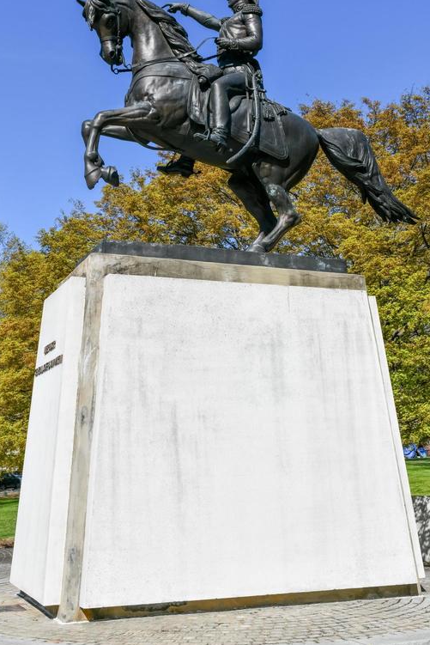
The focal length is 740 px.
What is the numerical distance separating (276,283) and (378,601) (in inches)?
135

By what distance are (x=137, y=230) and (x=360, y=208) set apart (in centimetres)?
633

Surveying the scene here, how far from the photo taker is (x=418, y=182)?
21119mm

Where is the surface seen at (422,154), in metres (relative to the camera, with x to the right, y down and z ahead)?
(6.48, -5.25, 23.10)

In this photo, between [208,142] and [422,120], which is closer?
[208,142]

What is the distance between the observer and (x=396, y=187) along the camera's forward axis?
73.2 feet

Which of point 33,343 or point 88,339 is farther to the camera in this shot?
point 33,343

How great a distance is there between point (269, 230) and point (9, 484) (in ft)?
141

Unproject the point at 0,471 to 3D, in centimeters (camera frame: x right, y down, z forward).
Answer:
(-658, 458, 2298)

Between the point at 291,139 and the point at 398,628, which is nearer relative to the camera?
the point at 398,628

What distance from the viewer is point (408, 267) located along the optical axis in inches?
694

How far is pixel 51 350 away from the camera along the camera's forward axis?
7947mm

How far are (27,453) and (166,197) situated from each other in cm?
1407

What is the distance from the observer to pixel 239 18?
925 cm

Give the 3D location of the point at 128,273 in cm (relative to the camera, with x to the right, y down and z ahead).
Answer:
(-87, -49, 753)

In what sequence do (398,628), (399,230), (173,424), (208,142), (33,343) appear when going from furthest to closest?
(399,230) → (33,343) → (208,142) → (173,424) → (398,628)

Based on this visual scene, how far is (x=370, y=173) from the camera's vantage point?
31.4 ft

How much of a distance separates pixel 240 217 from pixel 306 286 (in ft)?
42.6

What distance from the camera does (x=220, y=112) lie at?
8.54 meters

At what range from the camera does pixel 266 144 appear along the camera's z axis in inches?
356

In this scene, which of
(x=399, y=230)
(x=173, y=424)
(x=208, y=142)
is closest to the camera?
(x=173, y=424)

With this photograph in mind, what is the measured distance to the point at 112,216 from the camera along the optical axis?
76.0 ft

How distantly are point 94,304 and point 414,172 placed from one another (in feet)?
56.5
